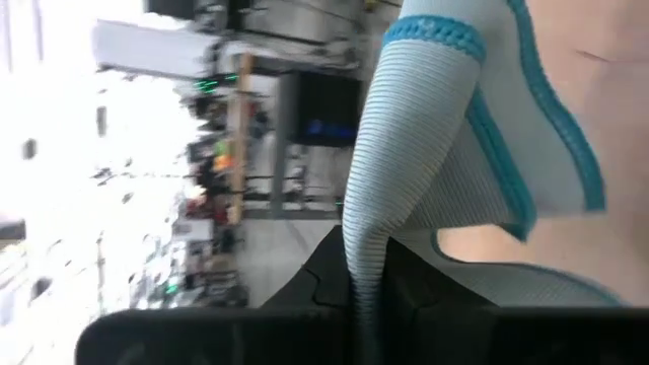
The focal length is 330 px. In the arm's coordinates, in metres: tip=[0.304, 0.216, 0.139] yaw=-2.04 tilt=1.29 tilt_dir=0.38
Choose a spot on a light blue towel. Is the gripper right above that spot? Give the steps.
Light blue towel: pixel (366, 266)
Going straight down, the gripper lands at: (627, 258)
Gap right in the picture ≈ 0.025 m (as if seen from straight overhead; perspective puts the point's pixel left of the landing spot)
Gap up in the picture ≈ -0.010 m
Picture right, in the arm's axes = (cos(yaw), sin(yaw)) = (cos(-2.04), sin(-2.04)) = (-0.452, -0.892)
Picture up, in the arm's axes = (-sin(yaw), cos(yaw)) = (0.892, -0.452)
Move = gap right · picture right + gap up · picture up = 0.025 · (-0.452, -0.892) + (-0.010) · (0.892, -0.452) = (-0.020, -0.018) m
New position = tip + move = (0.304, 0.216) + (-0.020, -0.018) = (0.284, 0.198) m
Distance to move = √((-0.020)² + (-0.018)²) = 0.027 m
Lined up (within 0.02 m)? 0.027 ≥ 0.02, so no
